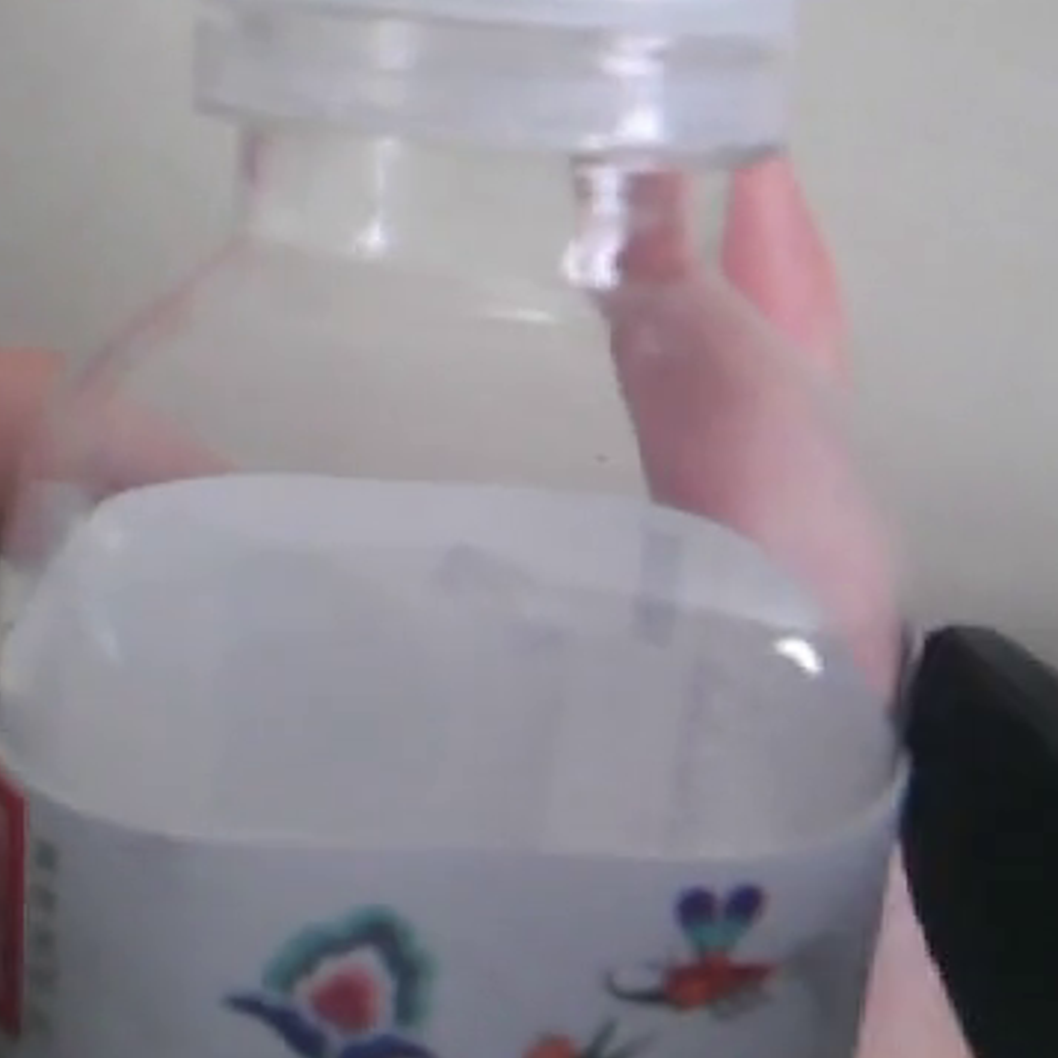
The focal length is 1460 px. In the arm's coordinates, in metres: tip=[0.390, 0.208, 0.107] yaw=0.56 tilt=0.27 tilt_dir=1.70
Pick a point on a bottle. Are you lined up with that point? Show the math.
Bottle: pixel (437, 745)
Where the gripper would land: (488, 734)
Error right in the image ≈ -0.008 m
Error up in the image ≈ 0.012 m
Image right, in the arm's axes = (cos(yaw), sin(yaw)) = (cos(0.56), sin(0.56)) = (0.847, 0.531)
Image up, in the arm's axes = (-sin(yaw), cos(yaw)) = (-0.531, 0.847)
Move = error right * image right + error up * image up = -0.008 * (0.847, 0.531) + 0.012 * (-0.531, 0.847) = (-0.013, 0.006) m
Goal = tip + move = (0.390, 0.208) + (-0.013, 0.006) = (0.377, 0.214) m
Distance to move = sqrt((-0.013)^2 + 0.006^2) = 0.014 m
Lined up (within 0.02 m)? 0.014 < 0.02, so yes
